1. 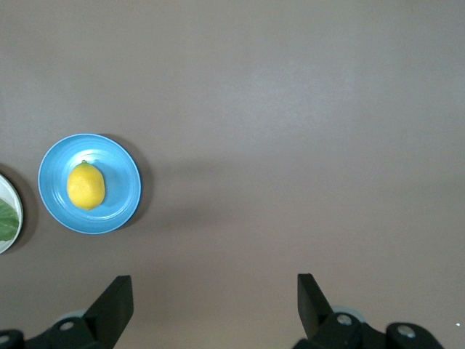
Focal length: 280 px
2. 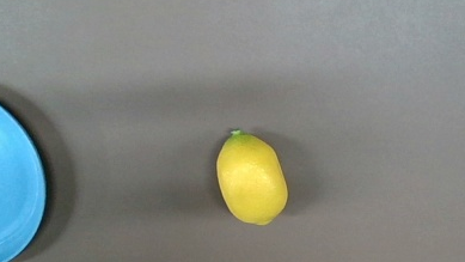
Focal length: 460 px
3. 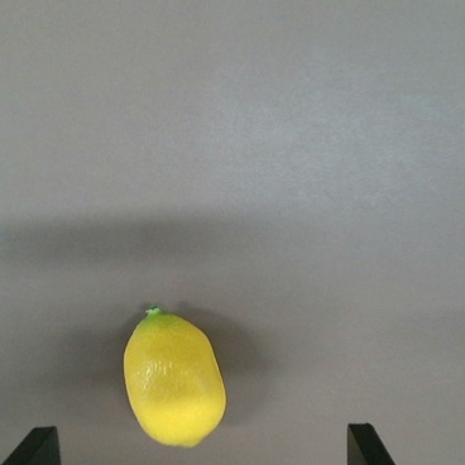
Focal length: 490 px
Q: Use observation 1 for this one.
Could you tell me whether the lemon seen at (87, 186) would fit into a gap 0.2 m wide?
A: yes
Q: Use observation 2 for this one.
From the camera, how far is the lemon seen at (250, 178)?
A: approximately 0.415 m
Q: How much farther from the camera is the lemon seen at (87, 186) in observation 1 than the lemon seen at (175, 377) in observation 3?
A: 0.207 m
